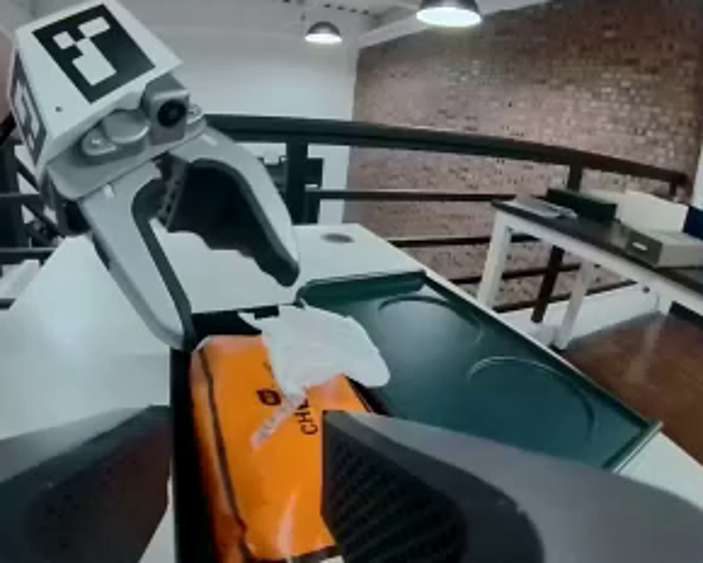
The estimated depth of point [456, 209] from the camera is four hundred thirty-seven centimetres.
The distance between the lens and point [561, 59] is three hundred ten centimetres.
A straight line from point [517, 76] to point [439, 476] would be four hundred forty-six centimetres long.
Comparing point [493, 44] with point [439, 476], the nearer to the camera is point [439, 476].
